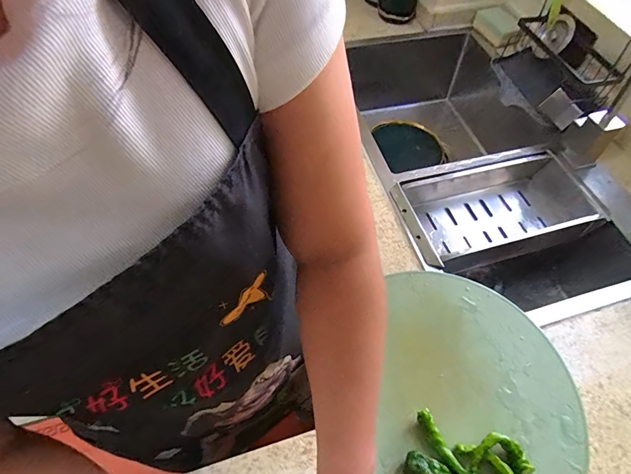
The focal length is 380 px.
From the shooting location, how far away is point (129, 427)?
37.2cm

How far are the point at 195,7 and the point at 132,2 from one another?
0.078ft

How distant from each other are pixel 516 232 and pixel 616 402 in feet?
0.998

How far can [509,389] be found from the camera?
18.32 inches

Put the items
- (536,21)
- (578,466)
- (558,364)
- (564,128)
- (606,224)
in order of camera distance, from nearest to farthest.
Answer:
(578,466) → (558,364) → (606,224) → (564,128) → (536,21)

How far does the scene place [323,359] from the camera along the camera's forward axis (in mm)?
316

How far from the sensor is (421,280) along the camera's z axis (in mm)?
552

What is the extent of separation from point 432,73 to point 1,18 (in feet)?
3.544

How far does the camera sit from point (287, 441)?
1.436ft

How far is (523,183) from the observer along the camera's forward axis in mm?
739

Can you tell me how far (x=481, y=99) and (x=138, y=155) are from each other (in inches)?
36.89

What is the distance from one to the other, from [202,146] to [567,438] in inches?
20.29

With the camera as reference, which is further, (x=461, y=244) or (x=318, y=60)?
(x=461, y=244)

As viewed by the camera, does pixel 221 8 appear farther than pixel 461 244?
No

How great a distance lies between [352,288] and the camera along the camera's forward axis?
0.288m

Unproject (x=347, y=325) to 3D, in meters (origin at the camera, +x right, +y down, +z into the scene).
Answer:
(0.026, 0.070, 0.297)

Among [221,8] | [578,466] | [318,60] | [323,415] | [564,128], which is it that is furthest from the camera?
[564,128]

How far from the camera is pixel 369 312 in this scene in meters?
0.287

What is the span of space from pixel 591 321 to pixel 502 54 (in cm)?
63.3

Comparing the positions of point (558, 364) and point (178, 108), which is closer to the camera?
point (178, 108)

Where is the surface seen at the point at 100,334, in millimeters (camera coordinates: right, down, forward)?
(-105, 48, 193)

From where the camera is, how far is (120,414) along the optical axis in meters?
0.350

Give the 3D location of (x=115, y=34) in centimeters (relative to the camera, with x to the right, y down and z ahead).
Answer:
(-7.5, -7.6, 15.2)
